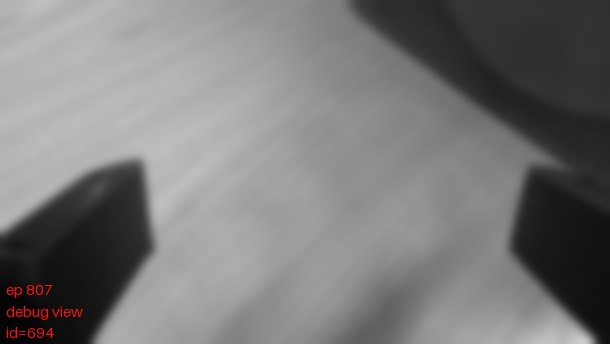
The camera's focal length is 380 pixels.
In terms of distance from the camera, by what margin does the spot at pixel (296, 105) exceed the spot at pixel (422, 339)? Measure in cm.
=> 4.6 cm
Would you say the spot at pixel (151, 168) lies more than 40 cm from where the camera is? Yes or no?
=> no
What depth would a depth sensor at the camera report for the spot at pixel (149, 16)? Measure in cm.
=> 20.2 cm
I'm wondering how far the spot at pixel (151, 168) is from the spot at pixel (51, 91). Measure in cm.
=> 7.2 cm
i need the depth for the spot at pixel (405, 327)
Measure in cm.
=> 12.8 cm
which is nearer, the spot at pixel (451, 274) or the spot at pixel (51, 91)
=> the spot at pixel (451, 274)
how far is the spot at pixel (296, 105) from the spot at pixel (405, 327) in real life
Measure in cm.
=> 10.1 cm
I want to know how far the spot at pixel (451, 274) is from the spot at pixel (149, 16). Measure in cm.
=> 19.4 cm
